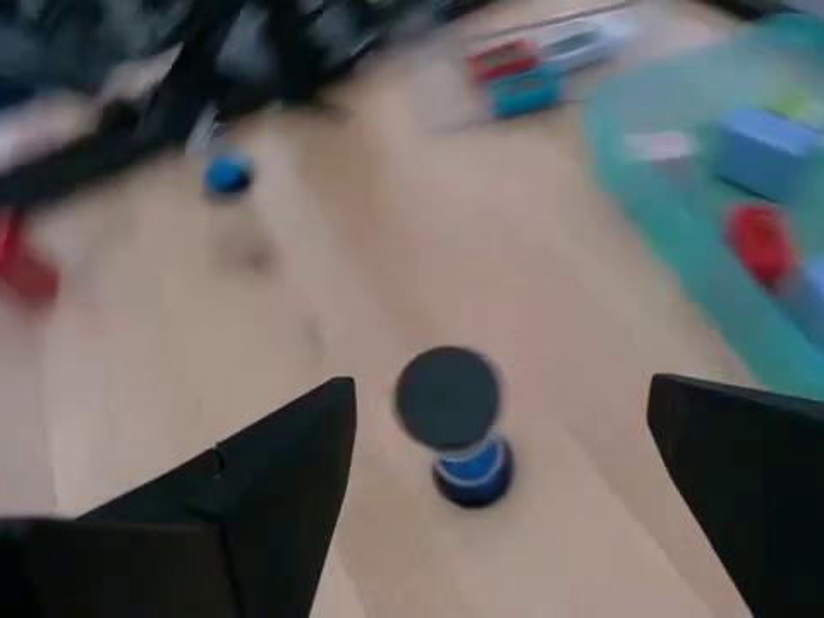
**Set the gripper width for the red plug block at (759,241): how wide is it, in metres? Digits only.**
0.047

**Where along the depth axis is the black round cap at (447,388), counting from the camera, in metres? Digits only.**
0.239

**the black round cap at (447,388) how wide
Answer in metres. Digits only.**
0.044

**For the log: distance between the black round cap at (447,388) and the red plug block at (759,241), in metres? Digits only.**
0.198

